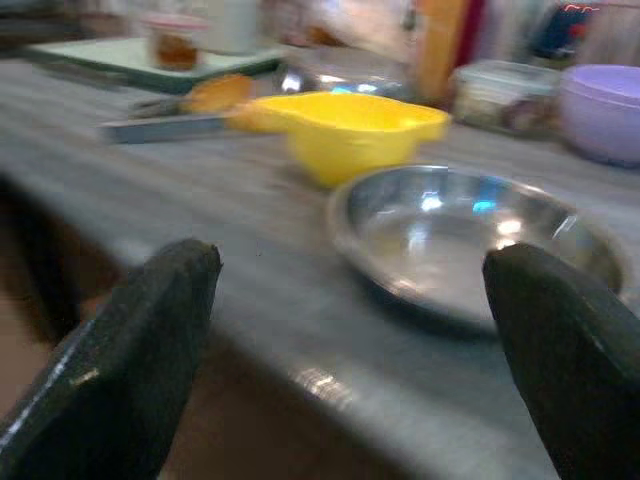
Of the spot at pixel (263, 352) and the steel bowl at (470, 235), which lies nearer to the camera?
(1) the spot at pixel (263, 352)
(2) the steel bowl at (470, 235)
1

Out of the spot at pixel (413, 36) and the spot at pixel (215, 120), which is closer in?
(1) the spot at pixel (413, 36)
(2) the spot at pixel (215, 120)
2

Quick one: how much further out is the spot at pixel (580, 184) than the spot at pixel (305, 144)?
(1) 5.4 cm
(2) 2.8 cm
1

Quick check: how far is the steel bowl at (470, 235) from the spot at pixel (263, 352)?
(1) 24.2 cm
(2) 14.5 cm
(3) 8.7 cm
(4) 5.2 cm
2

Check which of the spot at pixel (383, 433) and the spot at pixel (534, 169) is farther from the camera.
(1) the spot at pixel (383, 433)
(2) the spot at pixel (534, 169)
2

